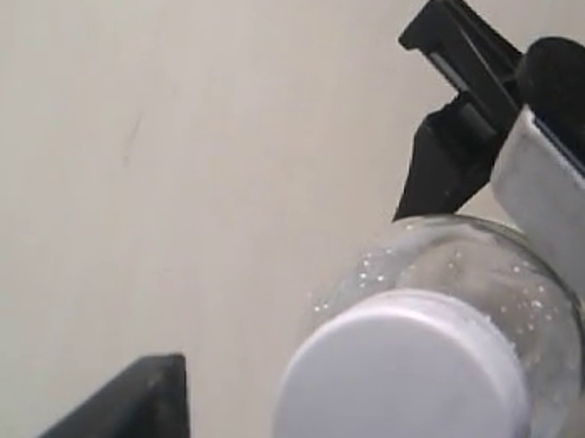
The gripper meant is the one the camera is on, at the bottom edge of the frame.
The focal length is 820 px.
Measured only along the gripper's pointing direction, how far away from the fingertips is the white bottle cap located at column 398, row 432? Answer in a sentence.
In the gripper's forward direction, the gap from the tips to the white bottle cap located at column 398, row 432 measures 0.9 cm.
